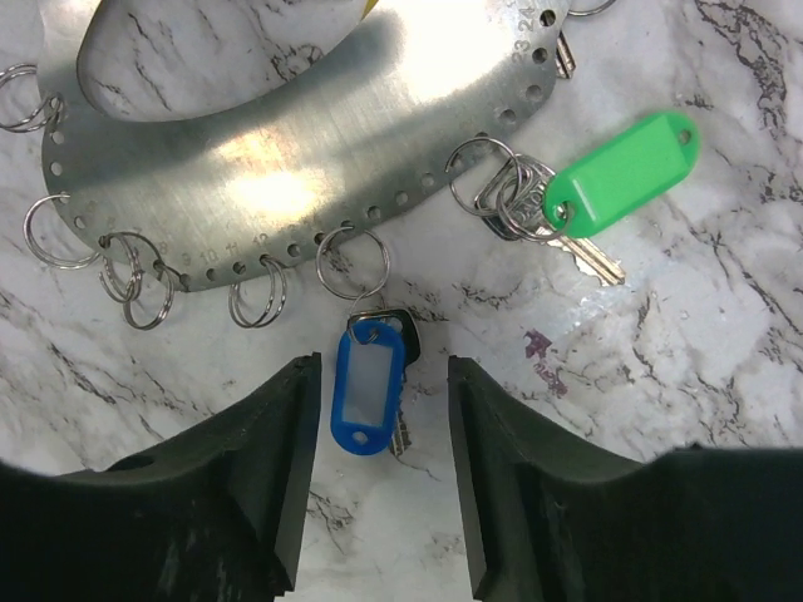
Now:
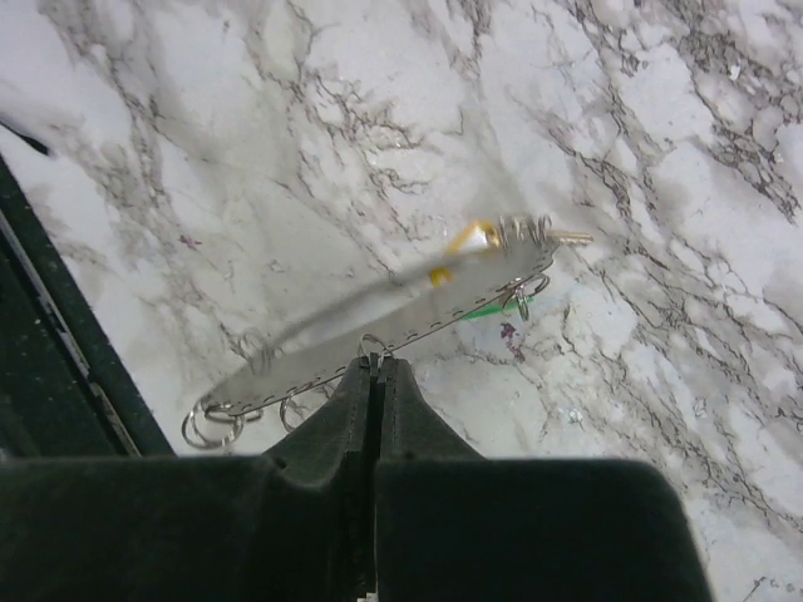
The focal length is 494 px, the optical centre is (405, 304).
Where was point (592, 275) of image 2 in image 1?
[697, 242]
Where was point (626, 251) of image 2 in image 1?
[766, 196]
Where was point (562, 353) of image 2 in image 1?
[632, 379]
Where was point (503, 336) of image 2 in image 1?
[530, 355]
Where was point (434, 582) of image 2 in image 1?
on the gripper
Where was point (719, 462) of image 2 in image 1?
out of view
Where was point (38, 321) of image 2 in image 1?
out of view
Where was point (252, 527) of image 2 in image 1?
on the gripper
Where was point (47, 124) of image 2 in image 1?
out of view
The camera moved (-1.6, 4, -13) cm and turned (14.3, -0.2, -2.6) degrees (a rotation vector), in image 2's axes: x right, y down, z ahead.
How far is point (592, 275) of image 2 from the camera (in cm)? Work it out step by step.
Match in image 1: (697, 242)
Lens distortion: small
Corrected for the turn = (697, 242) rotated by (-14.3, 0.2, 2.6) degrees = (700, 379)
Disparity in x = 700 - 592 = 108 px
Pixels from centre = 700 - 405 = 295 px
Depth = (focal length * move right - pixels from centre * move ahead) / disparity = (494 * (-1.6) - 295 * (-13)) / 108 = (-790.4 - (-3835)) / 108 = 3044.6 / 108 = 28.2 cm
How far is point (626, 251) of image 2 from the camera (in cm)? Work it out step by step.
Match in image 1: (766, 196)
Lens distortion: small
Corrected for the turn = (766, 196) rotated by (-14.3, 0.2, 2.6) degrees = (764, 337)
Disparity in x = 764 - 626 = 138 px
Pixels from centre = 764 - 405 = 359 px
Depth = (focal length * move right - pixels from centre * move ahead) / disparity = (494 * (-1.6) - 359 * (-13)) / 138 = (-790.4 - (-4667)) / 138 = 3876.6 / 138 = 28.1 cm
